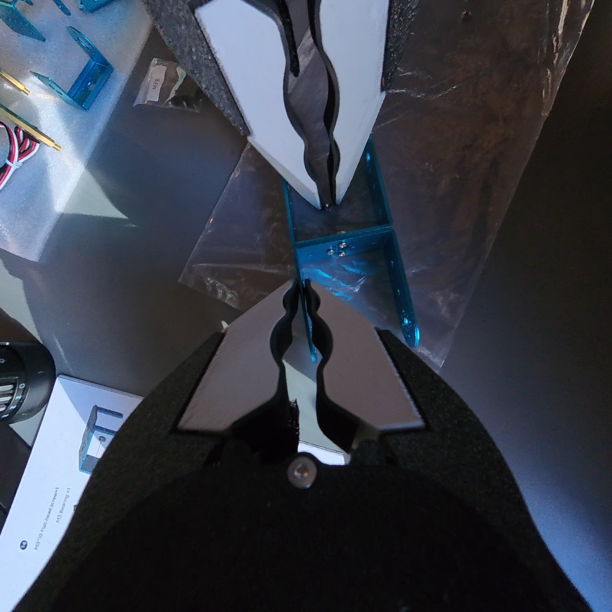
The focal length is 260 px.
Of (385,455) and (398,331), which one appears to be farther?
(398,331)

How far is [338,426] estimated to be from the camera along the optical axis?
7.2 cm

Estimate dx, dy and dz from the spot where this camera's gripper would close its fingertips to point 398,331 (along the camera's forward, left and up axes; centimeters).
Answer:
(0.2, -5.5, -3.0)

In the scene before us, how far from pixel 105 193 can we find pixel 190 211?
7.5 centimetres

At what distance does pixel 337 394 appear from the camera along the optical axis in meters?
0.072

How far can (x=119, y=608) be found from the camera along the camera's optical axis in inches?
1.44

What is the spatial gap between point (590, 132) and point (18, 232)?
15.72 inches

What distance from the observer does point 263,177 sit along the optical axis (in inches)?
7.14

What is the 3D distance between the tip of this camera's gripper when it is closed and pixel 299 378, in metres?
0.060

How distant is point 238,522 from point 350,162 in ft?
0.484

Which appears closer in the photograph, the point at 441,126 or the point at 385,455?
the point at 385,455

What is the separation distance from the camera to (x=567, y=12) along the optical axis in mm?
167

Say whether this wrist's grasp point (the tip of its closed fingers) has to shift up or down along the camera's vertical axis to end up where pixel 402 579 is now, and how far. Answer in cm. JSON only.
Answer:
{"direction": "down", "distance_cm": 5.6}

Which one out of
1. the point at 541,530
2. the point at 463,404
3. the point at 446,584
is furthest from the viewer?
the point at 541,530

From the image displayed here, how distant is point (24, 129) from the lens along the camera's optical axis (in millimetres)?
185

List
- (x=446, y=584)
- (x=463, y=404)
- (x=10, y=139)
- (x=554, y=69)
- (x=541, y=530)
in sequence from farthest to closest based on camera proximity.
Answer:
(x=10, y=139) > (x=554, y=69) > (x=541, y=530) > (x=463, y=404) > (x=446, y=584)

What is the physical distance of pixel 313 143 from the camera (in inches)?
7.07

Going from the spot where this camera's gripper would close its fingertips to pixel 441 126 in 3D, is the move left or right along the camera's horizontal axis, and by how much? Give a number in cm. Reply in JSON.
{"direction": "right", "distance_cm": 8.9}

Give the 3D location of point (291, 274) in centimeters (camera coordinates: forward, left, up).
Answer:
(16.9, 1.0, 2.1)

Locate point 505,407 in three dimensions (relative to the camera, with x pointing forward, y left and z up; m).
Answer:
(0.140, -0.109, -0.056)

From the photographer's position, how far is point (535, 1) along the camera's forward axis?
6.76 inches

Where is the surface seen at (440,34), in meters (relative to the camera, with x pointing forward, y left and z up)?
(0.178, -0.093, 0.188)

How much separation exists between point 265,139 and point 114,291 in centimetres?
15.1

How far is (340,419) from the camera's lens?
70 mm

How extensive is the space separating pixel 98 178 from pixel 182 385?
0.217 metres

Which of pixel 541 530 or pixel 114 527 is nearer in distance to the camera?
pixel 114 527

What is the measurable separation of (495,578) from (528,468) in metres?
0.137
